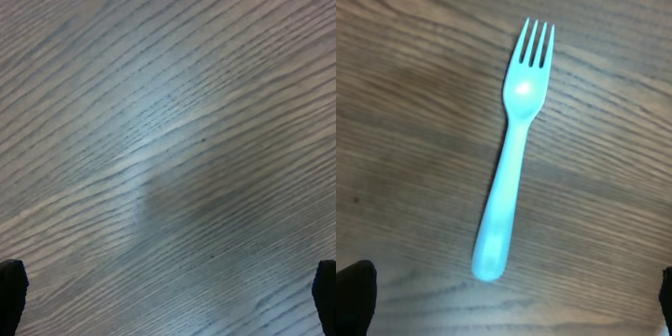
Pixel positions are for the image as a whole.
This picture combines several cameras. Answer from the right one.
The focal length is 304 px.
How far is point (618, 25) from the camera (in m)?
0.183
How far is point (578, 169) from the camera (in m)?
0.196
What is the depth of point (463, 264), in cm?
19.7
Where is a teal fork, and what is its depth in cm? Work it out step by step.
Pixel: (512, 148)
Edge pixels: (486, 281), (538, 22)
Size in the image = √((538 − 486)² + (281 − 22)²) = 264 px
Physical size ≈ 16.2 cm
Distance from the camera = focal length × physical size / size in the image = 304 × 16.2 / 264 = 18.7 cm
